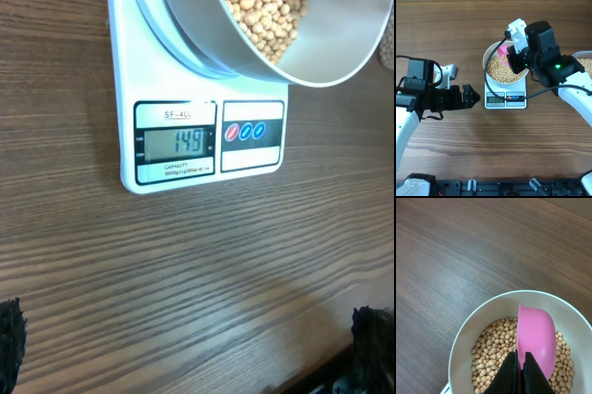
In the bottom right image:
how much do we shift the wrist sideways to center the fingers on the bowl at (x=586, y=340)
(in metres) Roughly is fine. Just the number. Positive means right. 0.08
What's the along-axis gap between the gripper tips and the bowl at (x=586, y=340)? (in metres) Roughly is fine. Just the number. 0.10
